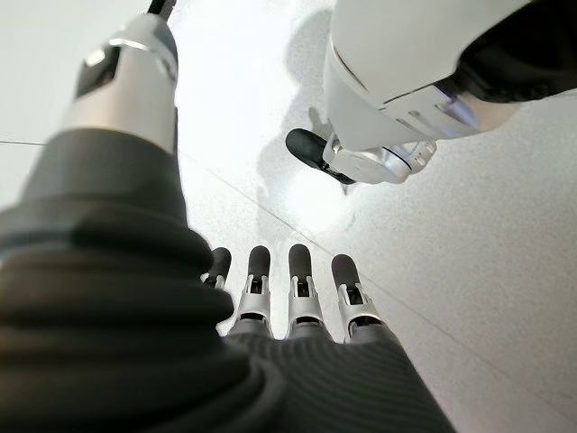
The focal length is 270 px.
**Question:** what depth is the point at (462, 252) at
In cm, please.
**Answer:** 62.3 cm.

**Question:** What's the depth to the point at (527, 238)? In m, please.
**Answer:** 0.600 m.

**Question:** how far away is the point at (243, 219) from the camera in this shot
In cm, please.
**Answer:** 68.0 cm.

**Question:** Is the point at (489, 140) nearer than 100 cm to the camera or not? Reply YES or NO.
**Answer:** YES.

